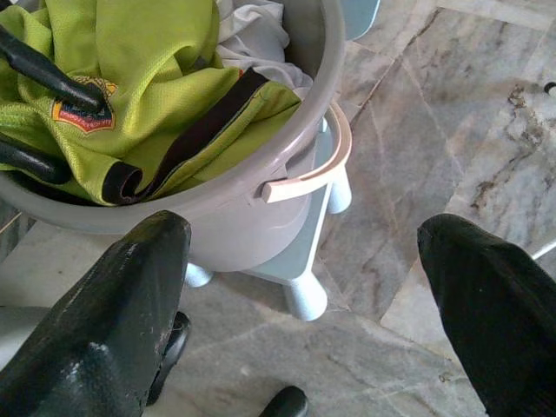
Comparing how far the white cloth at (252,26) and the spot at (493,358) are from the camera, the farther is the white cloth at (252,26).
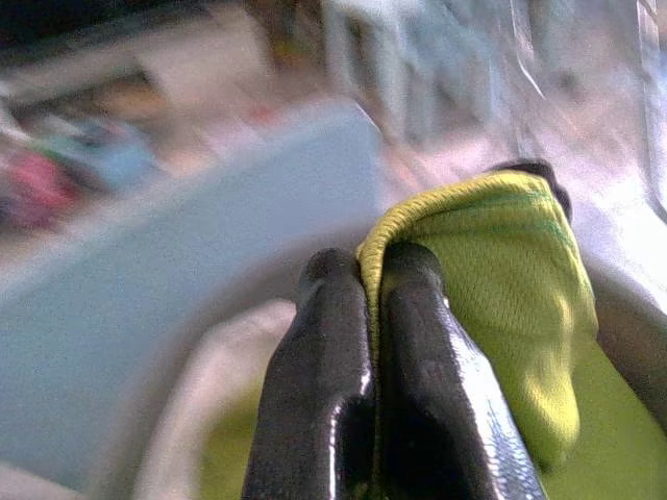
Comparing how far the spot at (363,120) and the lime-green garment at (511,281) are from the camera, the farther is the spot at (363,120).
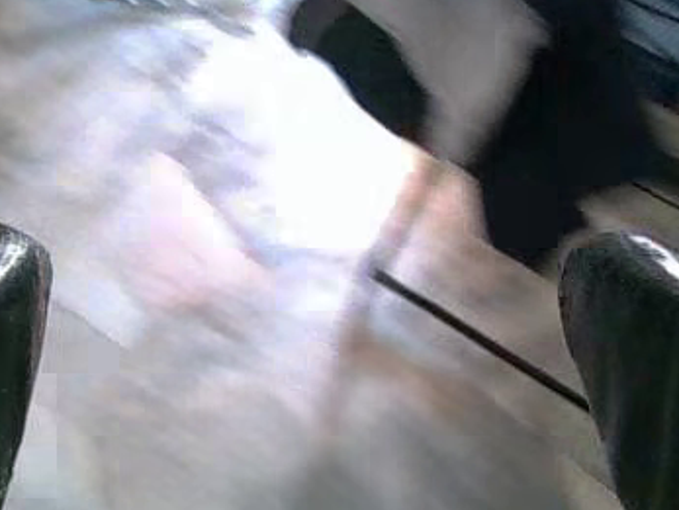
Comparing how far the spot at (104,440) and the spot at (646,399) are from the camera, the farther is the spot at (104,440).
